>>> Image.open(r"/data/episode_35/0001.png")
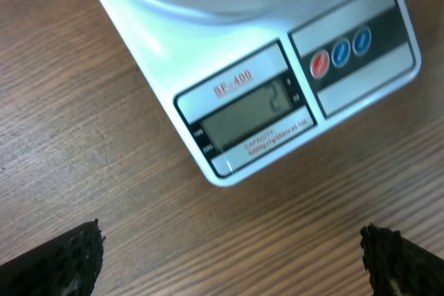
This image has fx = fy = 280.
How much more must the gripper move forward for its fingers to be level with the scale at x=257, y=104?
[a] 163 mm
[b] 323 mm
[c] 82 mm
c

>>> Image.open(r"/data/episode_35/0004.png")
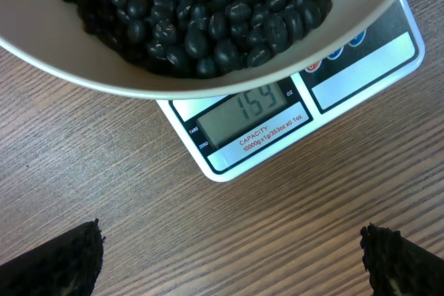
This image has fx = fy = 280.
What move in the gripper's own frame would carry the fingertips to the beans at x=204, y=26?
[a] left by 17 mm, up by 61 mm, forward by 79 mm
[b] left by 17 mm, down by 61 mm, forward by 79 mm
a

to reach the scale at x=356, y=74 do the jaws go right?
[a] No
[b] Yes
b

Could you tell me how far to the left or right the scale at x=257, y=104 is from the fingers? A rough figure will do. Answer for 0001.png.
right by 10 mm

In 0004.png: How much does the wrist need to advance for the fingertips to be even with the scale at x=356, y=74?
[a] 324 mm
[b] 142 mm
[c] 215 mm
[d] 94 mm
d

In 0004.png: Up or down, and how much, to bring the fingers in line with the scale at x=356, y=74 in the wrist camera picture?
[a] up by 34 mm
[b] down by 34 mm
a

